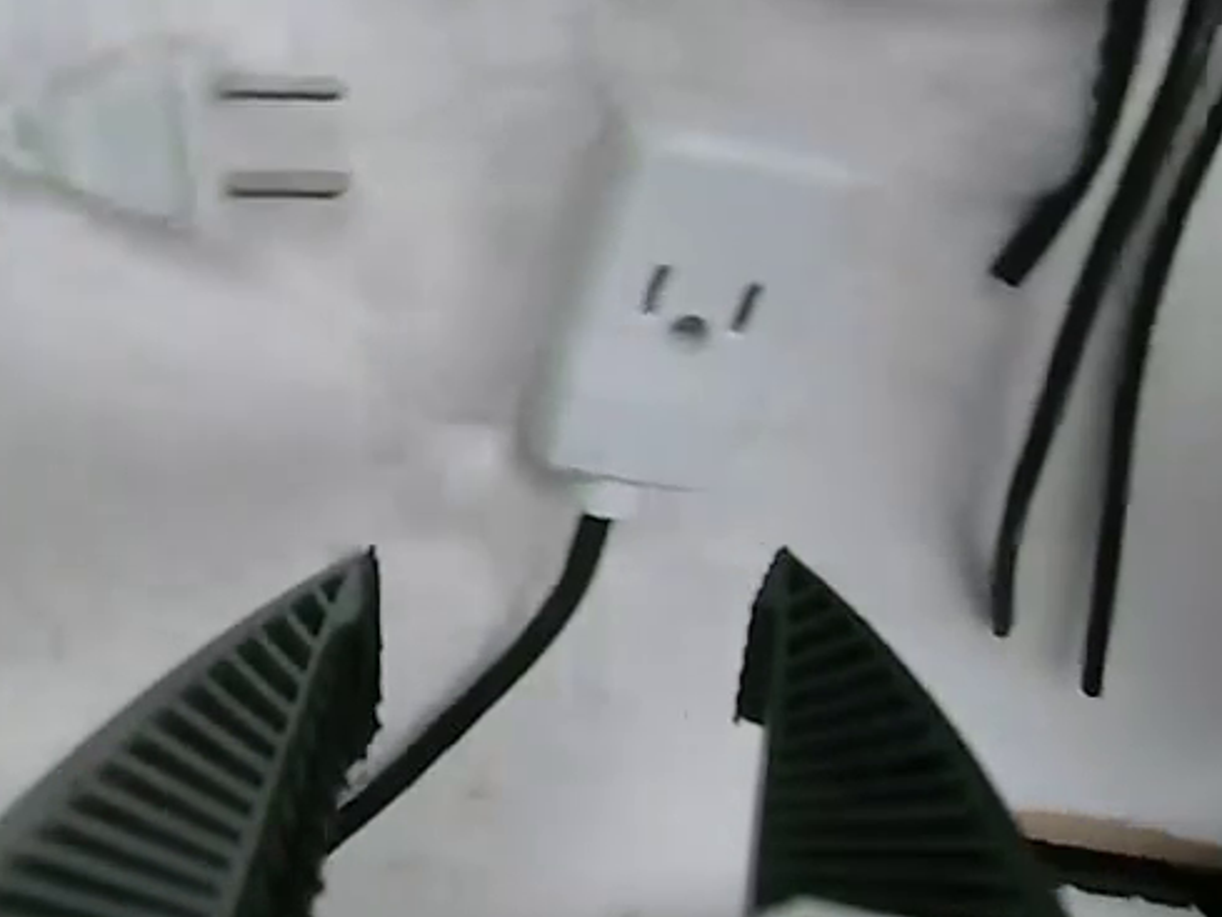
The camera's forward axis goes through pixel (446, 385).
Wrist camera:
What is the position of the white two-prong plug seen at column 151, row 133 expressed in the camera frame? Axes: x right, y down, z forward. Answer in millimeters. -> (-36, -31, 137)
